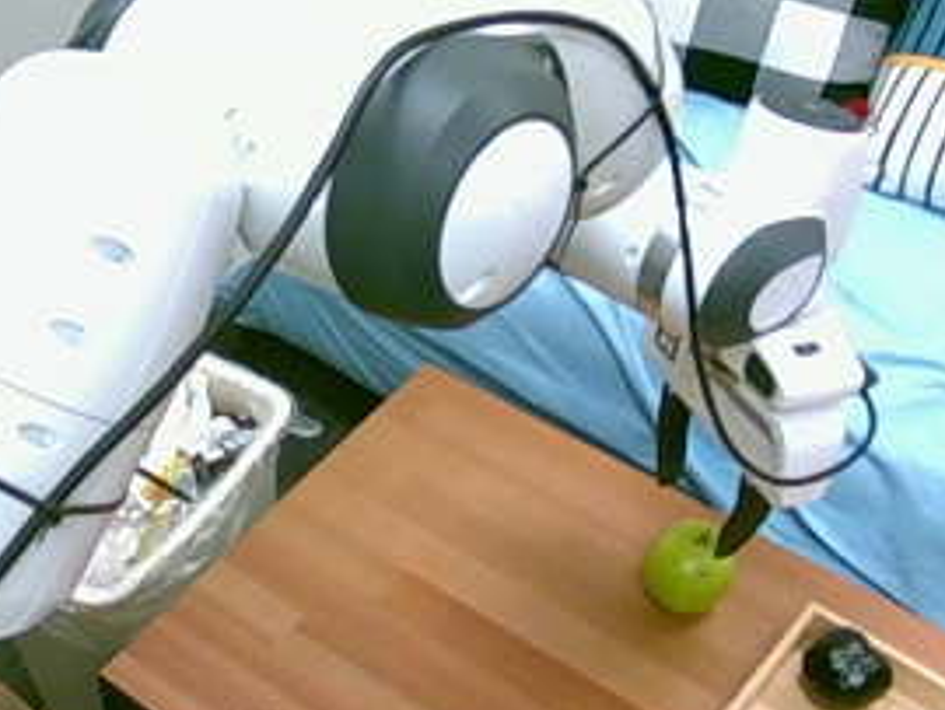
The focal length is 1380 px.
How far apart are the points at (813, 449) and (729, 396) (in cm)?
8.1
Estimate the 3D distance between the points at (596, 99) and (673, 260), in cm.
26.0
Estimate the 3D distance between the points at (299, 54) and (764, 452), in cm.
56.8
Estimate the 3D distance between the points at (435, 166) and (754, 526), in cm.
64.3
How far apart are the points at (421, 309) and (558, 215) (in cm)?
6.1
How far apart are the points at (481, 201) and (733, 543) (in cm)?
63.4
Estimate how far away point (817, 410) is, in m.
0.908
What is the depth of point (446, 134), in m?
0.462
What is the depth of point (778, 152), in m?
0.831
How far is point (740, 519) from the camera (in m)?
1.003
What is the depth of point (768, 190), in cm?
82.1
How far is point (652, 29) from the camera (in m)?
0.601
